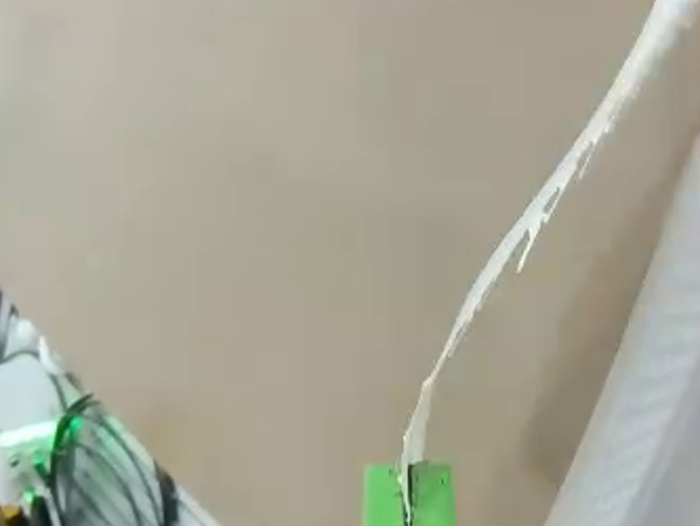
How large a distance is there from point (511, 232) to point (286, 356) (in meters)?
0.169

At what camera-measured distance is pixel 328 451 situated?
42.0cm

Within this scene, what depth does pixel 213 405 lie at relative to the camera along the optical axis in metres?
0.487

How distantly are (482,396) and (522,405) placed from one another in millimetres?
22

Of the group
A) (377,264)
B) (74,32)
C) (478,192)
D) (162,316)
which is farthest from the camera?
(74,32)

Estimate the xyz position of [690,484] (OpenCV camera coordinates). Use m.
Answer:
(0.140, 0.091, 0.284)

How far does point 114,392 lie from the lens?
1.872ft

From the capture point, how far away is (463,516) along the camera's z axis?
0.361m

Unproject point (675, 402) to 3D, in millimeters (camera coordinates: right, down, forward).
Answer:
(132, 56, 287)

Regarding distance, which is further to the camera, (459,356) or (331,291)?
(331,291)

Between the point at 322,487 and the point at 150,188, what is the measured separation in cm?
24.9

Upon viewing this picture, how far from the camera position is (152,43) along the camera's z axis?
54.5 cm

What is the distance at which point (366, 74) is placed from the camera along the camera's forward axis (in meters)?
0.405

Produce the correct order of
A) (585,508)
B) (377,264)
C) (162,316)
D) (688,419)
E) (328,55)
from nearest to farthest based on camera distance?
(585,508) → (688,419) → (377,264) → (328,55) → (162,316)

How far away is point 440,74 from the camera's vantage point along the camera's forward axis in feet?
1.222

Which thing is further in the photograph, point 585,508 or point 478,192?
point 478,192

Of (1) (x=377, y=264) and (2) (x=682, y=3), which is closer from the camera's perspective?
(2) (x=682, y=3)

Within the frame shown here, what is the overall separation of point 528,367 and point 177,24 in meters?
0.353

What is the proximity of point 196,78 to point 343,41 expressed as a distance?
5.30 inches

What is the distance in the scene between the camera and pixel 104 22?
0.595m

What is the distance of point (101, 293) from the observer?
1.908 feet

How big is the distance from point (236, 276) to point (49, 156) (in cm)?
28.7

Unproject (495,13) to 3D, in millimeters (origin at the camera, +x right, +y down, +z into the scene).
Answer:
(68, -121, 352)
